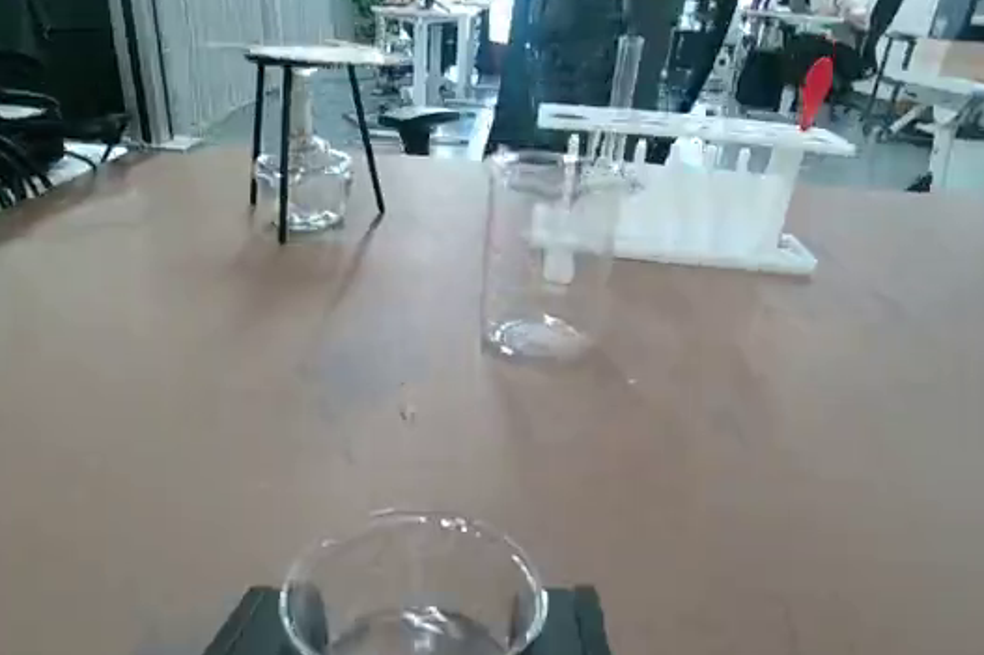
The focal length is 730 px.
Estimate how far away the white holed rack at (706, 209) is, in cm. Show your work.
Real span ≈ 10.8 cm
Edge pixels: (684, 264), (698, 115)
Span in the image = sqrt((698 - 684)^2 + (264 - 115)^2) = 150 px
Distance = focal length * real span / span in the image = 730 * 10.8 / 150 = 52.6 cm
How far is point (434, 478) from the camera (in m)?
0.303
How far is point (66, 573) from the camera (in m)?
0.244
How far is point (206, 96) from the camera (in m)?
3.877
